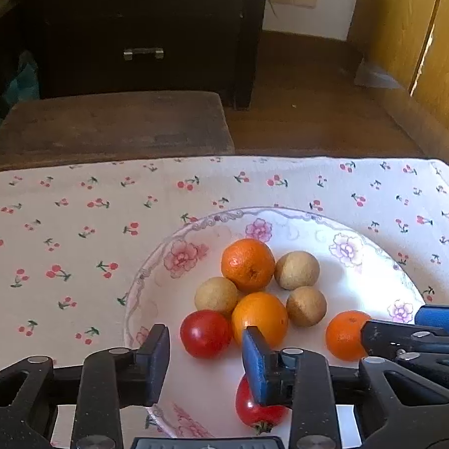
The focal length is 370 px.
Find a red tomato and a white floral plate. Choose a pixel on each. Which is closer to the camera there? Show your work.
Red tomato: at (205, 330), depth: about 19.9 cm
White floral plate: at (360, 276), depth: about 24.6 cm
Comparison: 19.9 < 24.6
Closer to the camera: red tomato
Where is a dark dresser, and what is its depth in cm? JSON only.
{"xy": [158, 4], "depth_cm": 69.4}
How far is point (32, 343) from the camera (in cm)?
21.2
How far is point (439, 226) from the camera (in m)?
0.309
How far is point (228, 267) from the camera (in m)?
0.231
